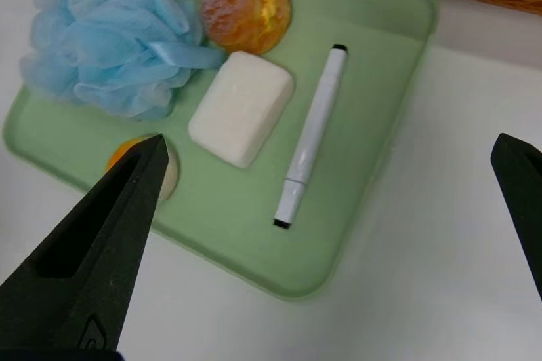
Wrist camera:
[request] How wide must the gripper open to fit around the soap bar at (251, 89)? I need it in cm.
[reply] Close to 6.1 cm.
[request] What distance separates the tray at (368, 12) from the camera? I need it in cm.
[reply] I'd estimate 35.6 cm.
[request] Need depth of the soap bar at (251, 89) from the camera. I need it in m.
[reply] The camera is 0.341 m from the soap bar at (251, 89).
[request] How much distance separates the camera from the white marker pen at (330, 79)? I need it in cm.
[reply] 33.6 cm, roughly.
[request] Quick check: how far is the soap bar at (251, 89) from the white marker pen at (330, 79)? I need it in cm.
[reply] approx 6.3 cm
